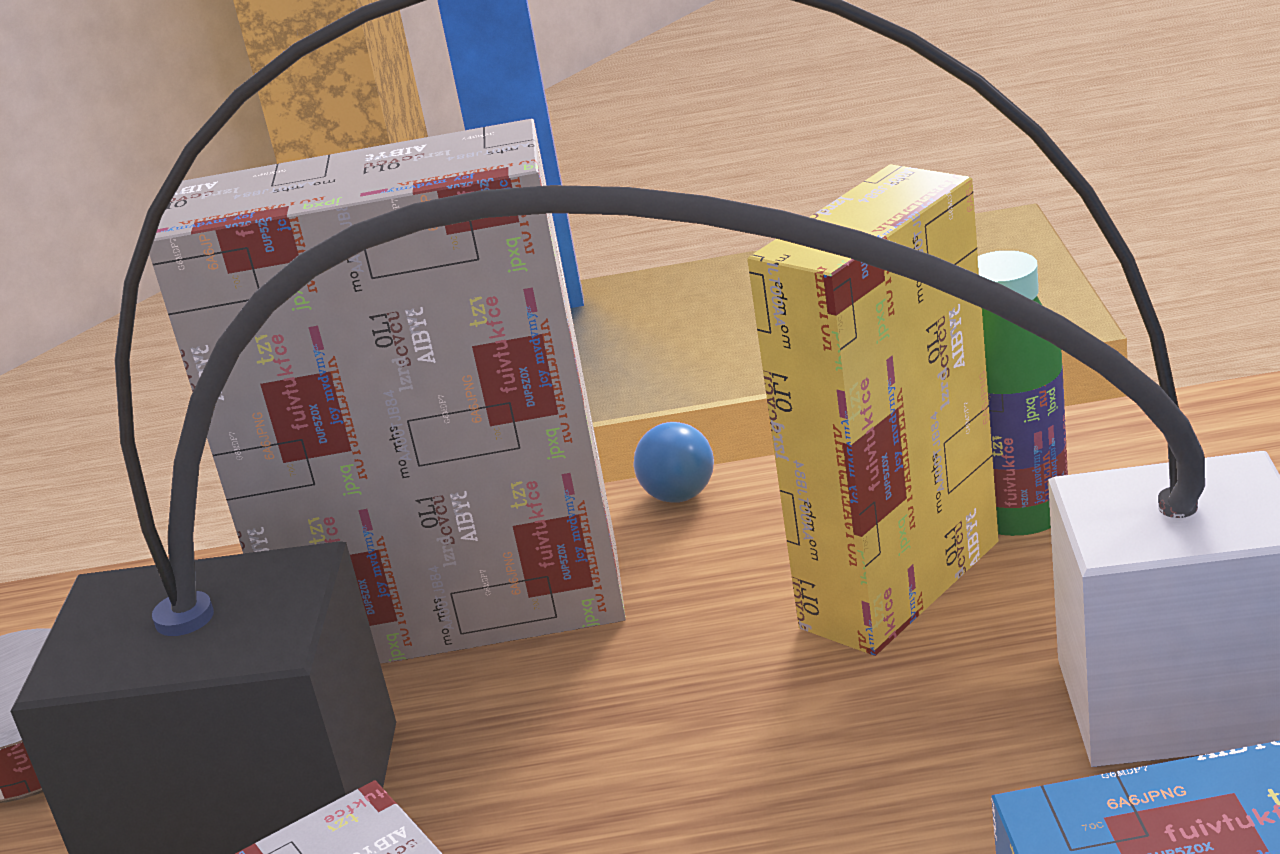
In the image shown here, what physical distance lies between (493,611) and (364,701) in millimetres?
97

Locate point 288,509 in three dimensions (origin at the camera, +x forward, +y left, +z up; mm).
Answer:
(779, 149, -35)

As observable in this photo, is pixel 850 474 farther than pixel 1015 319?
Yes

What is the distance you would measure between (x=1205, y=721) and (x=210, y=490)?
84.62 inches

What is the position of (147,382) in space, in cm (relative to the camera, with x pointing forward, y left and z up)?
(301.2, 80.8, 7.3)

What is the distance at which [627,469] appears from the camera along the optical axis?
2094 millimetres

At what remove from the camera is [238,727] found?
67.2 centimetres

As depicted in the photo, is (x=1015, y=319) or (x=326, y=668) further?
(x=326, y=668)

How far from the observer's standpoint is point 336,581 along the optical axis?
28.07 inches

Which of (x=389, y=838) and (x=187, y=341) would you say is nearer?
(x=389, y=838)

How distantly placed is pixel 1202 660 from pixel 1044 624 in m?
0.11

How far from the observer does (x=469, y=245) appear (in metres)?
0.73

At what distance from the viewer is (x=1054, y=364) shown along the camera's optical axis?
2.616 feet

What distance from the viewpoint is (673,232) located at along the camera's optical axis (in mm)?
3210

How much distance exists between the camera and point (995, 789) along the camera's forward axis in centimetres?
68.9

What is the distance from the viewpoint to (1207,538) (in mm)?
652

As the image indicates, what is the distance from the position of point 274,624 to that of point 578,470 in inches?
6.11

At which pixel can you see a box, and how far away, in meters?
(877, 411), 0.729 meters
